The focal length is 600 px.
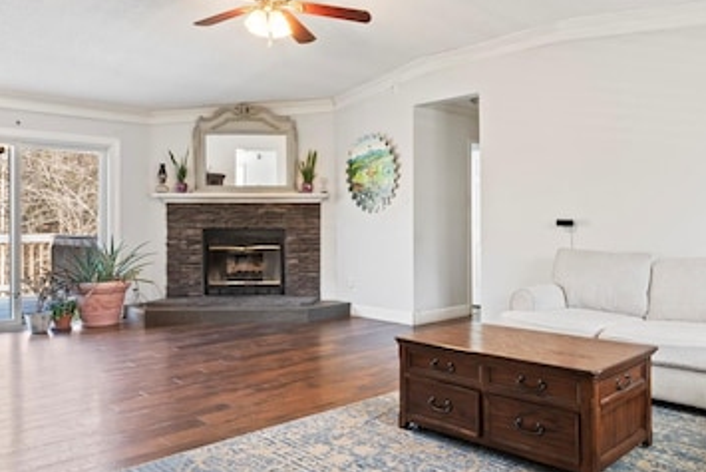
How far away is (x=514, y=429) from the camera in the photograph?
276 cm

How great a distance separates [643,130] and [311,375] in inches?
124

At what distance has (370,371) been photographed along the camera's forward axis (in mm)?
4658

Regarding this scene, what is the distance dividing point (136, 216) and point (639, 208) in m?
6.29

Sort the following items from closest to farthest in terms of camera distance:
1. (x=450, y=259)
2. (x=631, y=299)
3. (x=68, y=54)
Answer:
(x=631, y=299), (x=68, y=54), (x=450, y=259)

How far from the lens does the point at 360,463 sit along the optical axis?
293 centimetres

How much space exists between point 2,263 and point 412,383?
5882 mm

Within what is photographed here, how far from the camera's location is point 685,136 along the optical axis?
4.05 meters

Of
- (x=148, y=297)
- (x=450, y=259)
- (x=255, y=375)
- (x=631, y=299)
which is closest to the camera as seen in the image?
(x=631, y=299)

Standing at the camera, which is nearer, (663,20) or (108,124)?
(663,20)

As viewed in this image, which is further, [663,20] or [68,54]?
[68,54]

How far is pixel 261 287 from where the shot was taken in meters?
7.99

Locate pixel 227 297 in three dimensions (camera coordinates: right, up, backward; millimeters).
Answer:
(-1498, -754, -7932)

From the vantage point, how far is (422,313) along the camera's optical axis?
6.57 meters

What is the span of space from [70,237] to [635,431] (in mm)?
7006

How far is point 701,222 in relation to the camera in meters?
3.99

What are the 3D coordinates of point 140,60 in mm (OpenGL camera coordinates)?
(-1931, 1653, -5922)

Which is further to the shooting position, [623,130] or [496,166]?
[496,166]

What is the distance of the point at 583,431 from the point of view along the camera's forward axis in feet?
8.07

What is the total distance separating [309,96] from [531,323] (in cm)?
464

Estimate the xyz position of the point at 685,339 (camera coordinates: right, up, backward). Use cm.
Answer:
(190, -60, -317)

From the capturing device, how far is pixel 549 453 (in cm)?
259

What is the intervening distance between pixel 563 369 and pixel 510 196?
9.56ft
